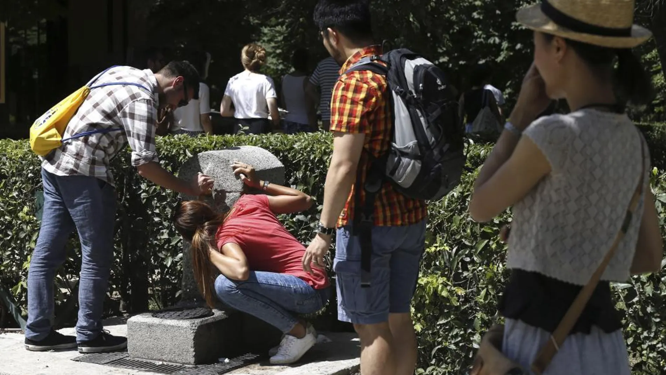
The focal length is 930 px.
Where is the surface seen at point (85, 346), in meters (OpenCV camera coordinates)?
(-1.45, 0.93, 5.44)

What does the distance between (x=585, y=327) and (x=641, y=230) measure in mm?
352

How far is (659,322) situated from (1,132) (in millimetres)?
14383

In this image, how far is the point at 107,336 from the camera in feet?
18.0

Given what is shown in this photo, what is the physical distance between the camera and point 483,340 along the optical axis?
238 cm

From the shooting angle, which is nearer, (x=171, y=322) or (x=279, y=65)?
(x=171, y=322)

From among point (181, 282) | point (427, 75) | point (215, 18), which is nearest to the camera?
point (427, 75)

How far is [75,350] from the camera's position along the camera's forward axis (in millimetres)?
5590

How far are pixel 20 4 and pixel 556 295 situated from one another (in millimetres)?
13642

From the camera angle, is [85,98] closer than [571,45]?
No

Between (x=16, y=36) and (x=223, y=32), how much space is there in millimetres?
4313

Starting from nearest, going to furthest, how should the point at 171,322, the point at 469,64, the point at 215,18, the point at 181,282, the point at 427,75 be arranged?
the point at 427,75 < the point at 171,322 < the point at 181,282 < the point at 215,18 < the point at 469,64

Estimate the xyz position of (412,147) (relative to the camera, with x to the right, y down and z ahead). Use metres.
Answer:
(0.31, -0.15, 3.59)

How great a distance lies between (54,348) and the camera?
5.56 m

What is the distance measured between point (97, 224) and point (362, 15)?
2293 mm

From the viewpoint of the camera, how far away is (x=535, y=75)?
2369 mm

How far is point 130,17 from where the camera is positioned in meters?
16.8

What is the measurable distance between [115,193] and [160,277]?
31.7 inches

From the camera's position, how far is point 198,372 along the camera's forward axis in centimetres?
493

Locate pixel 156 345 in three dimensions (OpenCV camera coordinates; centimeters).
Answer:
(-97, 87, 512)

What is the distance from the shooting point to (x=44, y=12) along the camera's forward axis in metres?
15.2

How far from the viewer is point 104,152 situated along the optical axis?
5.21 m

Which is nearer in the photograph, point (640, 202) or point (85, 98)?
point (640, 202)
